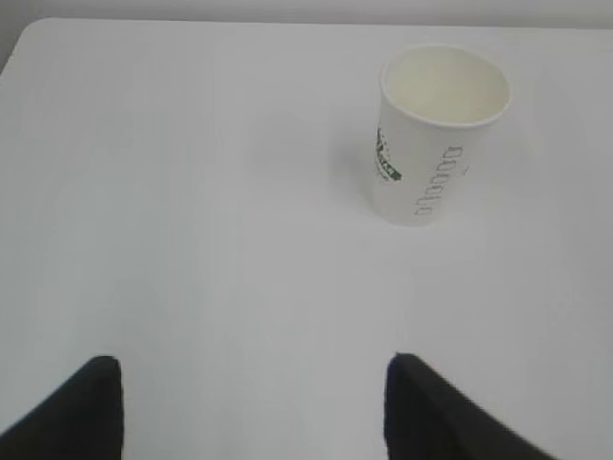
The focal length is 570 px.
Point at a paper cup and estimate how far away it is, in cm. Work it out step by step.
Pixel: (445, 94)
Edges: (373, 204), (468, 51)
Size in the image = sqrt((468 - 373)^2 + (204 - 51)^2) = 180 px
Real size: about 12.8 cm
Depth = focal length * real size / size in the image = 570 * 12.8 / 180 = 40.5 cm
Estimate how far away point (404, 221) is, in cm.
45.0
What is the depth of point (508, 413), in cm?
36.3
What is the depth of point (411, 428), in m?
0.103
